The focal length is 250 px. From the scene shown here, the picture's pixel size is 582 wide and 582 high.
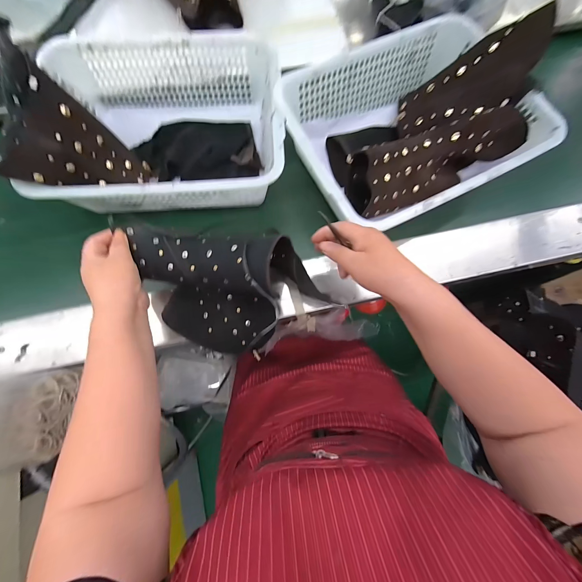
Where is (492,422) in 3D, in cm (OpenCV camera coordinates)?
(20.7, 13.5, 25.9)

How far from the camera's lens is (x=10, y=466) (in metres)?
0.329

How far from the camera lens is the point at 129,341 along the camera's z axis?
280 mm

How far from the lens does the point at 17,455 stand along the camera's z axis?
333 mm

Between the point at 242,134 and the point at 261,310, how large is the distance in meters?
0.345

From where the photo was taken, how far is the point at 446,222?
55.4cm

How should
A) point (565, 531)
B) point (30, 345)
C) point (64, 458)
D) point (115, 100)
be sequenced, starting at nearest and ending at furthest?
1. point (565, 531)
2. point (64, 458)
3. point (30, 345)
4. point (115, 100)

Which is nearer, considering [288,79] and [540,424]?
[540,424]

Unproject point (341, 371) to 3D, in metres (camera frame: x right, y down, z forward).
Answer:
(0.101, 0.161, 0.501)

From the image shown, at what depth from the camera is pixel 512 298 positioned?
53.7 cm

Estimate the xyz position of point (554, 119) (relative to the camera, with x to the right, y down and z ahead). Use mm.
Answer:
(408, -265, 390)

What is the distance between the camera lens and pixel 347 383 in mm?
460

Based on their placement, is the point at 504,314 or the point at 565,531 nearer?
the point at 565,531

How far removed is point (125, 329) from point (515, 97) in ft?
2.202

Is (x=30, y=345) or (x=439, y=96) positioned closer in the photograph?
(x=30, y=345)

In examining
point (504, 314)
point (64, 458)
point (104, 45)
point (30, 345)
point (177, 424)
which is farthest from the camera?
point (177, 424)

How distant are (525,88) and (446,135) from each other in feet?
0.466

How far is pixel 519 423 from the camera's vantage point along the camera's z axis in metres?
0.245

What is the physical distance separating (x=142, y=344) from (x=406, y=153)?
1.542 ft

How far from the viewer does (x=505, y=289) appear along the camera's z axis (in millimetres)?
545

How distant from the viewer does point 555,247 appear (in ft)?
1.452

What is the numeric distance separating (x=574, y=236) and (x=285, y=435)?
0.583m

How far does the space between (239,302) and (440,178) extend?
0.424 meters
